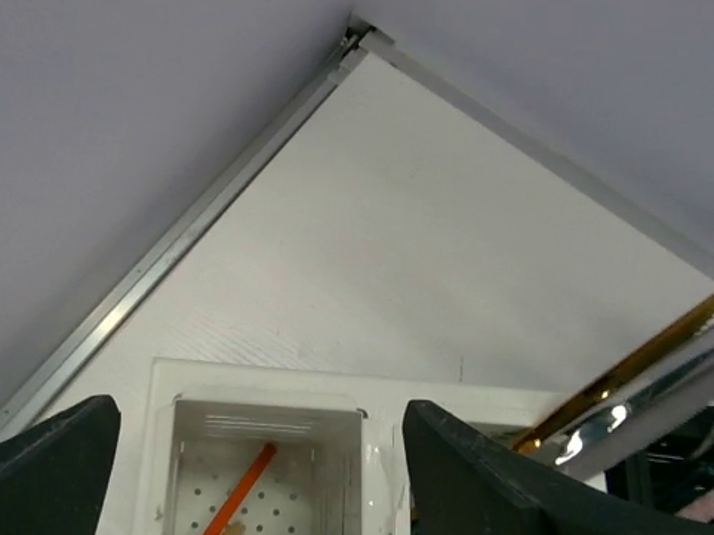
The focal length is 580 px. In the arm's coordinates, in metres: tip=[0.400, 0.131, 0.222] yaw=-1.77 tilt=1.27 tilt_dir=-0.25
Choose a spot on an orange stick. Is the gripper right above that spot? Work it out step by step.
Orange stick: at (252, 474)
Where the gripper would land: (218, 496)
Error right in the picture ≈ 0.016 m
Error up in the picture ≈ 0.009 m
Picture right, in the arm's axes = (cos(yaw), sin(yaw)) = (cos(-1.77), sin(-1.77)) = (-0.198, -0.980)
Picture up, in the arm's axes = (-sin(yaw), cos(yaw)) = (0.980, -0.198)
Move = error right * picture right + error up * picture up = 0.016 * (-0.198, -0.980) + 0.009 * (0.980, -0.198) = (0.006, -0.017) m
New position = tip + move = (0.400, 0.131) + (0.006, -0.017) = (0.406, 0.114) m
Distance to move = sqrt(0.006^2 + (-0.017)^2) = 0.018 m
Lined up (within 0.02 m)? 0.018 < 0.02, so yes
